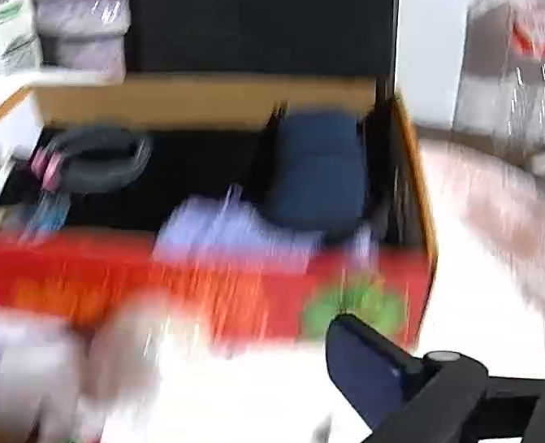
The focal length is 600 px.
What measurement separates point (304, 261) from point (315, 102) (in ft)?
0.709

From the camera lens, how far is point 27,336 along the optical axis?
261 millimetres

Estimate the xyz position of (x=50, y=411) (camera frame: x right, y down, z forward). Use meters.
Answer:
(-0.087, 0.079, 0.226)

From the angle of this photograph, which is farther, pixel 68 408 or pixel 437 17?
pixel 437 17

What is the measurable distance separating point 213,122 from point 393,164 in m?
0.157

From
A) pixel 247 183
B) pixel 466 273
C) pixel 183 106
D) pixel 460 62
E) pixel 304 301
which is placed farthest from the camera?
pixel 460 62

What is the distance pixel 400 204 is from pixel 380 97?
0.120 metres

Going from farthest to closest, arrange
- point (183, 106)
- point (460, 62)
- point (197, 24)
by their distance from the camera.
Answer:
point (460, 62) → point (197, 24) → point (183, 106)

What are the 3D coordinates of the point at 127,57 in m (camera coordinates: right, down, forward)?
(-0.153, -0.177, 0.622)

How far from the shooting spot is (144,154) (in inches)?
18.19

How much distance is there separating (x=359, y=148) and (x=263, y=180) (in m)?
0.073

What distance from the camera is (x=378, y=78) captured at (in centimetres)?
52.2

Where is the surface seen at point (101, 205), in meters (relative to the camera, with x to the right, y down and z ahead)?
(-0.122, -0.011, 0.423)

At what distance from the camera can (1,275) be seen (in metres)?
0.318

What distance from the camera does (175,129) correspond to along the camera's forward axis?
1.634 feet

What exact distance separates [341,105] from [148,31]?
0.721 ft

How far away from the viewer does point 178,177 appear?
450 mm

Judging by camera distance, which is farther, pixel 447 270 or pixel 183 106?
pixel 183 106

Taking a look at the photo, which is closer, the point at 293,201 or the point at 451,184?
the point at 293,201

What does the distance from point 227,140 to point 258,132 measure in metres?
0.027

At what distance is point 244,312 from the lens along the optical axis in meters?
0.312

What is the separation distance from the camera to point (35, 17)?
0.594 meters

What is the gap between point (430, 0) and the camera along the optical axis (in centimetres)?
57.8
